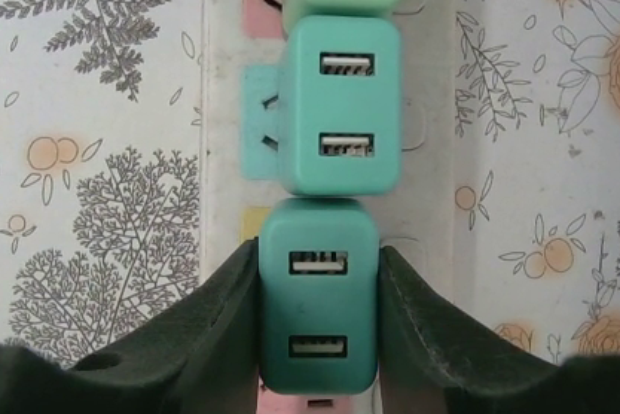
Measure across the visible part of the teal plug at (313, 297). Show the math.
Actual size ≈ 2.0 cm
Edges: (262, 297), (375, 297)
Size in pixels = 375 - 262 = 113 px
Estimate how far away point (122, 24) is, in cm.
19.7
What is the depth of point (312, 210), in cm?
13.0
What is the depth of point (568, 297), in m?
0.218
